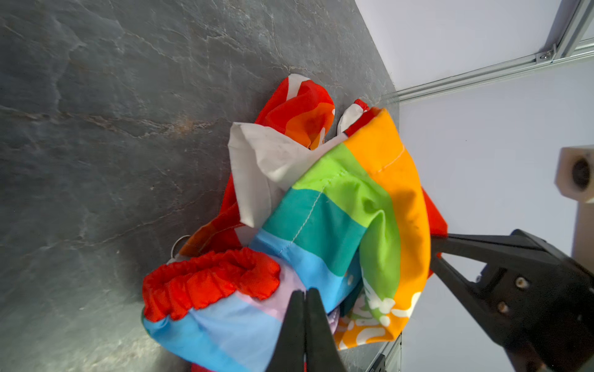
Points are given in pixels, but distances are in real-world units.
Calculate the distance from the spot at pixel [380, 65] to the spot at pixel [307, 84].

17.3 in

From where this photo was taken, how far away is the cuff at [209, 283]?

3.9 in

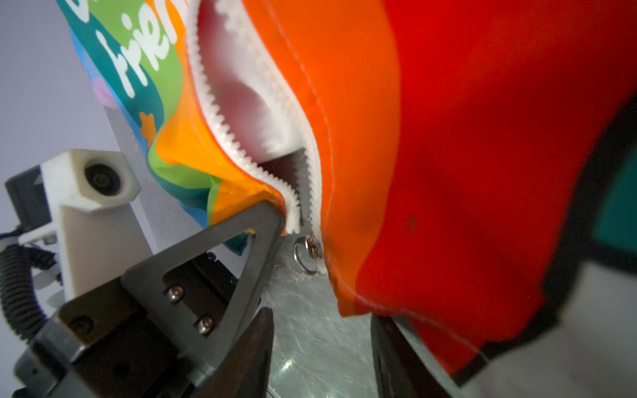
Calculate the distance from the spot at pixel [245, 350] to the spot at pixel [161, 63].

5.8 in

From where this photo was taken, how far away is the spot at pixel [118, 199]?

5.3 in

